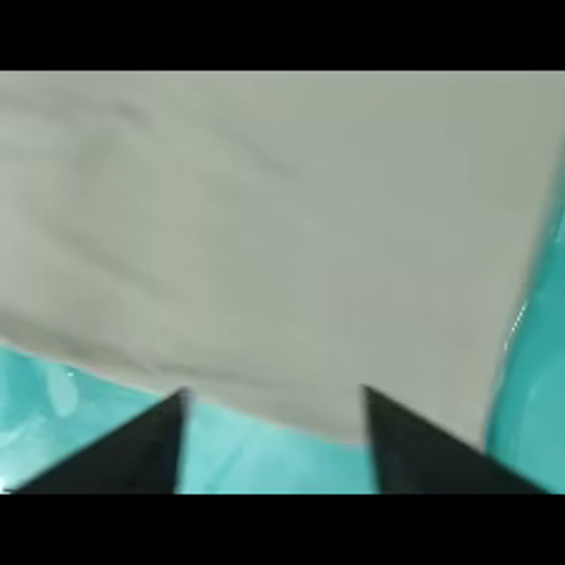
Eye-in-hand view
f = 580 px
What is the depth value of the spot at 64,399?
45.1 centimetres
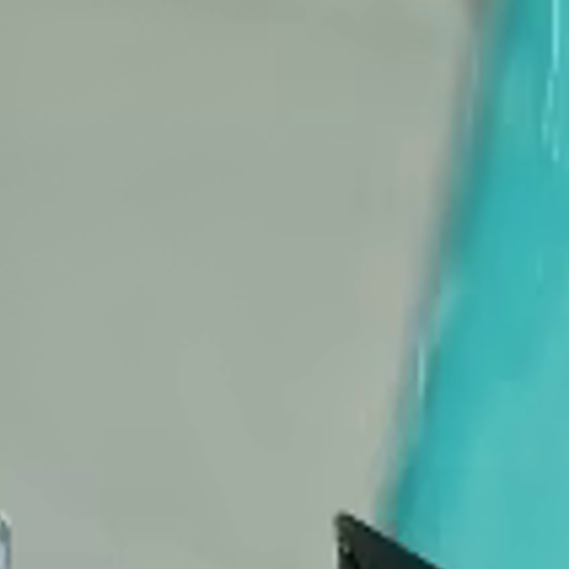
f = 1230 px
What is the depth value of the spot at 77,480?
38.3 centimetres
